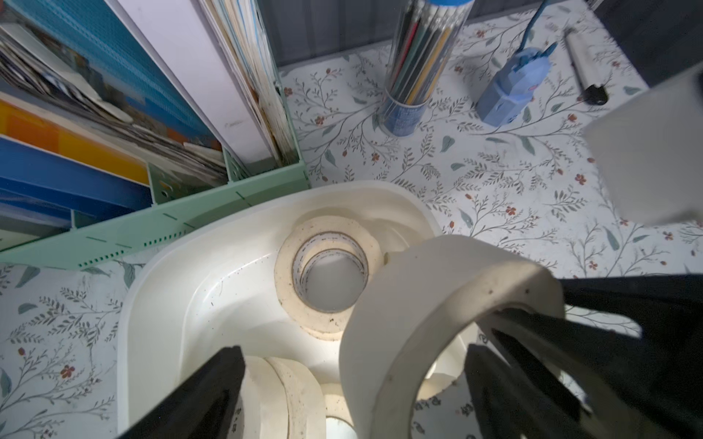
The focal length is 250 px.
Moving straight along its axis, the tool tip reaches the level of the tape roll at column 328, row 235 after 18.0cm.
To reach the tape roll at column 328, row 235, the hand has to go left.
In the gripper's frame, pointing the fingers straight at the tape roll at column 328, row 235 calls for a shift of 2.6cm left and 5.4cm down.
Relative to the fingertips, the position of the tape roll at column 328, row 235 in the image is higher.
